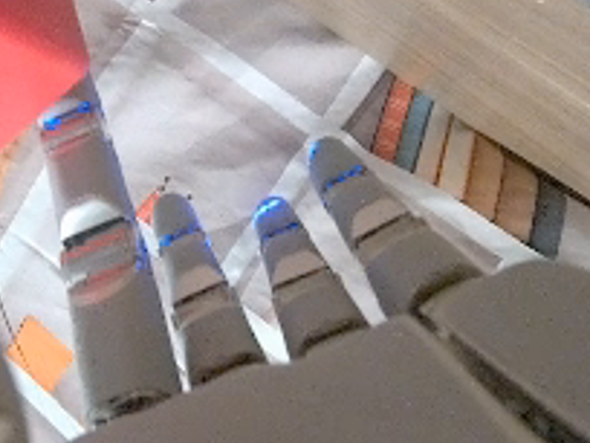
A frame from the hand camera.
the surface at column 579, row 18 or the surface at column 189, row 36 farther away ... The surface at column 189, row 36.
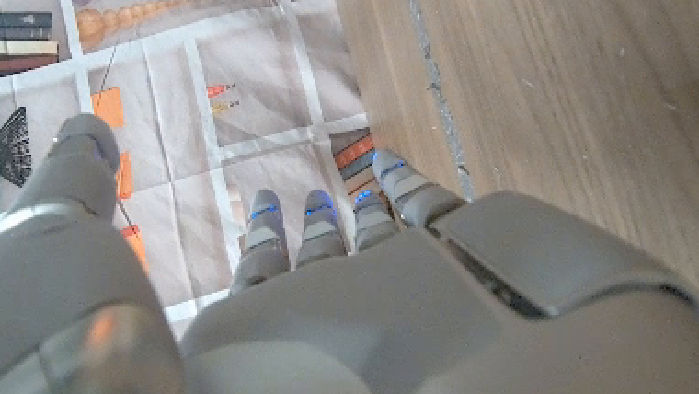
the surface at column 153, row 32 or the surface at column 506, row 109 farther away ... The surface at column 153, row 32.
